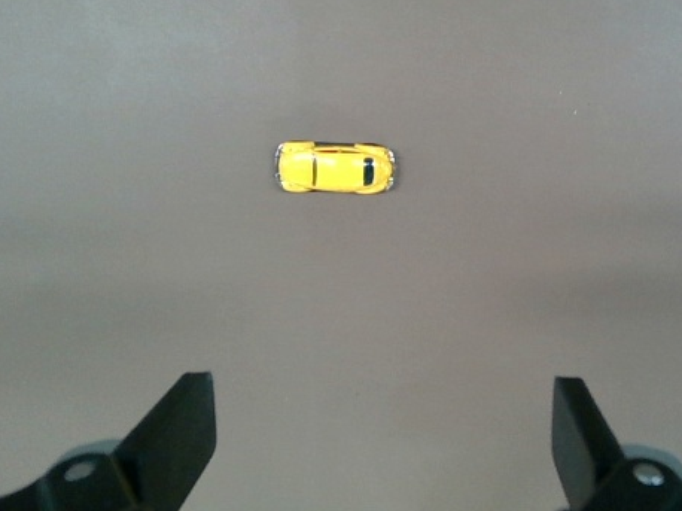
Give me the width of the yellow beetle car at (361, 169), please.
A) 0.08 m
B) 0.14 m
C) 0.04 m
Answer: C
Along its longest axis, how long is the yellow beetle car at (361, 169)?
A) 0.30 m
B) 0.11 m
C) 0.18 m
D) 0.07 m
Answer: B
